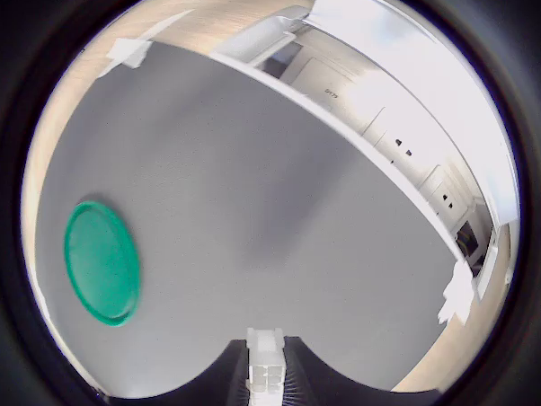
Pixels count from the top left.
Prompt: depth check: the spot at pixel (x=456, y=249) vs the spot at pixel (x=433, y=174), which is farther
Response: The spot at pixel (x=433, y=174).

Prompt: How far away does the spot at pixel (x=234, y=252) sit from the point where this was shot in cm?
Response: 12.4 cm.

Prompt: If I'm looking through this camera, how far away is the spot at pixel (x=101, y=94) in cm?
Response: 12.9 cm.

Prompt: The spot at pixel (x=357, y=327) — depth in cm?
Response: 12.2 cm.

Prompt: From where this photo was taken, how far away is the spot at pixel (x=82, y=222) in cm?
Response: 11.8 cm.

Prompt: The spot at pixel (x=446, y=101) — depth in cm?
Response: 12.9 cm.

